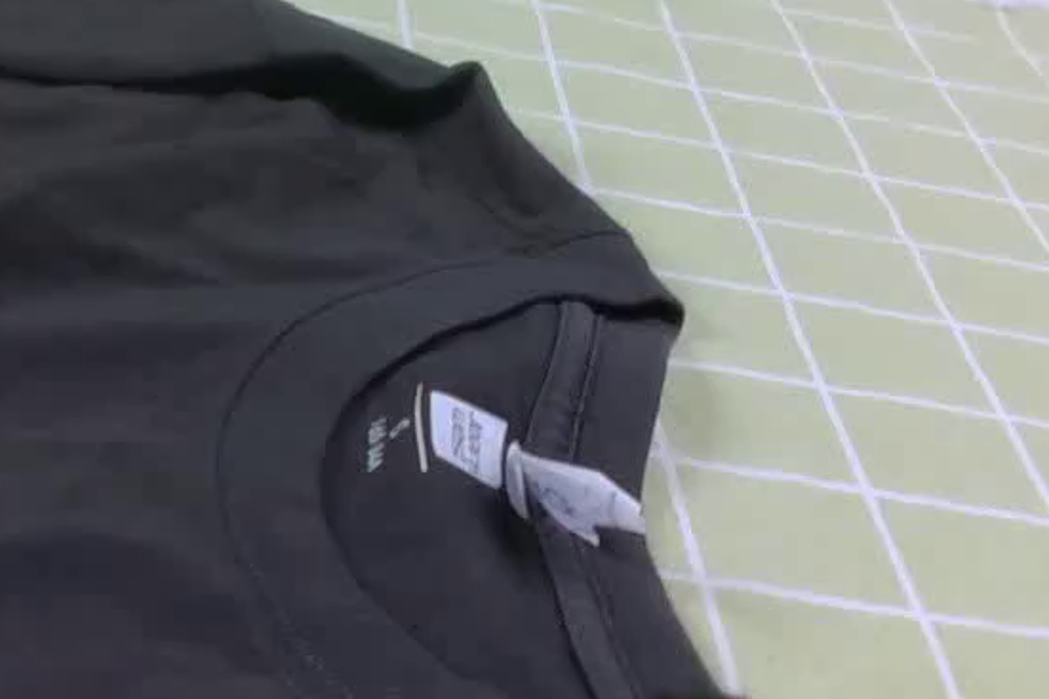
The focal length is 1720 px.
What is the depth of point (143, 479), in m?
0.34
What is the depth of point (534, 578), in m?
0.32
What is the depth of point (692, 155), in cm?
48.8
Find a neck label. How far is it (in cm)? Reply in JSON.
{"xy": [553, 479], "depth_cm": 33.8}
